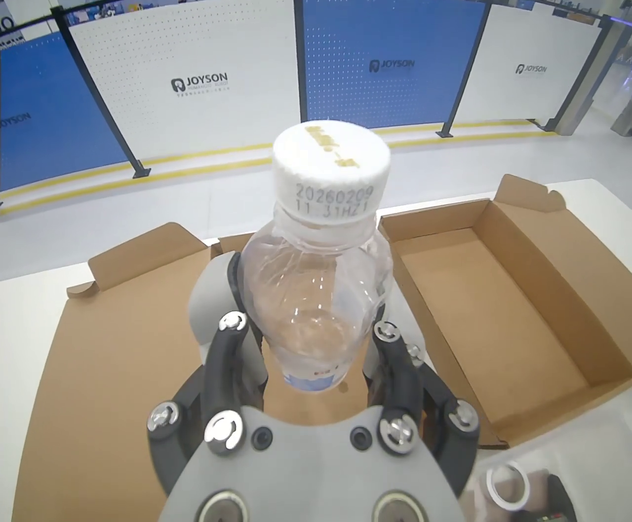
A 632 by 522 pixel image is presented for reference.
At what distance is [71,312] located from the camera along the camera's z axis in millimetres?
350

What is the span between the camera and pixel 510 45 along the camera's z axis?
1762 millimetres

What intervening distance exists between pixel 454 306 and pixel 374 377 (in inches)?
13.02

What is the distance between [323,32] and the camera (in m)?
1.57

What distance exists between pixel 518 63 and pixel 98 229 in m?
3.76

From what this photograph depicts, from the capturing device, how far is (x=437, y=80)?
195.0 centimetres

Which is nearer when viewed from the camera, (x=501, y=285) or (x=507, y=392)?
(x=507, y=392)

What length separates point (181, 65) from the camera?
1557mm

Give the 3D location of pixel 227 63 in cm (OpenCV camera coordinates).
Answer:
(-60.0, -148.9, 161.2)

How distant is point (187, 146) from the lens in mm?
2018

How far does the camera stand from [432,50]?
1754 mm

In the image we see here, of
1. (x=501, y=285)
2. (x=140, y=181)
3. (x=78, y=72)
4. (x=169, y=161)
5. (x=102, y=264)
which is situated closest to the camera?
(x=102, y=264)

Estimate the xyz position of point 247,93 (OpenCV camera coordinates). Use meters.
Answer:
(-0.503, -1.388, 1.789)

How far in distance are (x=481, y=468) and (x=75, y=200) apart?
279.1cm

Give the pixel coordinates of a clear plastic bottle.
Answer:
[321, 276]

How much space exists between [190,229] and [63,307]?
136.6 centimetres

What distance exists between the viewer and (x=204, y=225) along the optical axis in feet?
5.34

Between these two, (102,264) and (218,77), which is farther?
(218,77)
